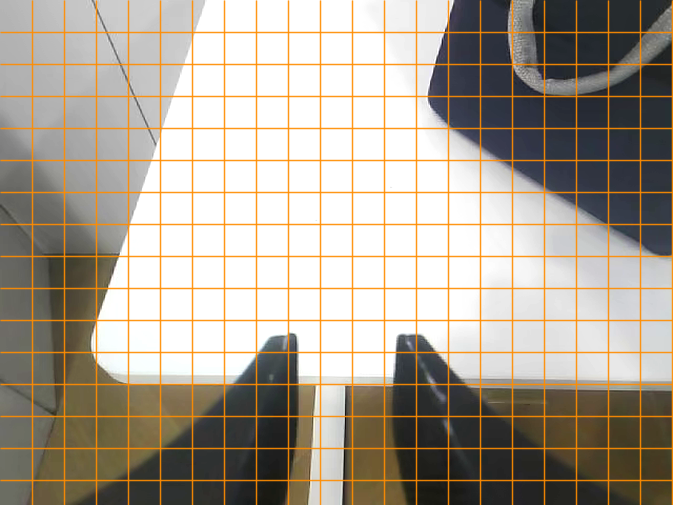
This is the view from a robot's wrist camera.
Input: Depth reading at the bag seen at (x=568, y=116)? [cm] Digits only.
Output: 32.7
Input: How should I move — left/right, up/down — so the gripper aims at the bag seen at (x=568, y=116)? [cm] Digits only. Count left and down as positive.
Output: -14.1, -2.8
